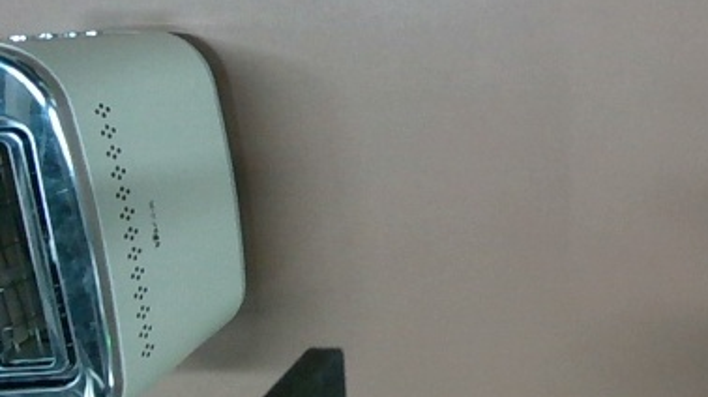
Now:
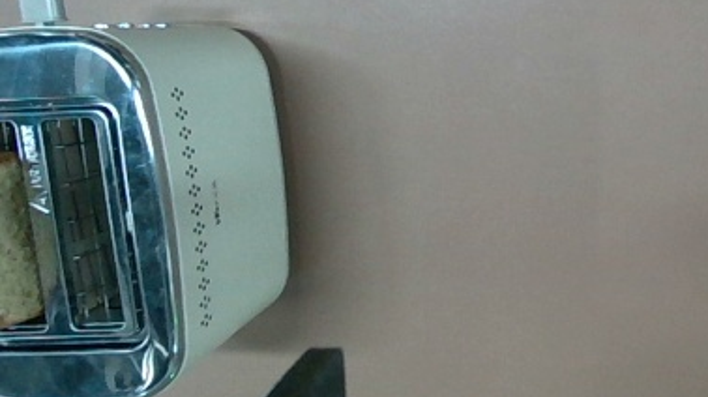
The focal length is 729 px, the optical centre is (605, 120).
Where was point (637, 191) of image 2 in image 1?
[611, 195]
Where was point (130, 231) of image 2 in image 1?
[54, 261]
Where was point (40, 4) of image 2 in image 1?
out of view
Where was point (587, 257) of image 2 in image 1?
[559, 265]
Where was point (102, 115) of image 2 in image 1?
[15, 137]
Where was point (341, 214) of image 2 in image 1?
[299, 226]
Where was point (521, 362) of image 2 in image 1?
[494, 375]
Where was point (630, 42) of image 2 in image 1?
[598, 37]
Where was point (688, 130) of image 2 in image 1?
[662, 129]
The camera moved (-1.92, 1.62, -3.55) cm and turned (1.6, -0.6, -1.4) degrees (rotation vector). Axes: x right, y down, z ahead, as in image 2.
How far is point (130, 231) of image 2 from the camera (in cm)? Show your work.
In image 1: (54, 261)
Lens distortion: small
Without the rotation = (54, 261) rotated by (-1.6, 0.6, 1.4) degrees = (59, 268)
Parallax in x = 59 - 130 = -71 px
Pixels from centre = 59 - 605 = -546 px
Depth = (focal length · move right - pixels from centre · move ahead) / parallax = (729 · (-1.92) - (-546) · (-3.55)) / (-71) = (-1399.68 - 1938.3) / (-71) = -3337.98 / (-71) = 47.0 cm
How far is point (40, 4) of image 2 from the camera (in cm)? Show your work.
In image 1: out of view, so can't triangulate
Depth ≈ 49.7 cm
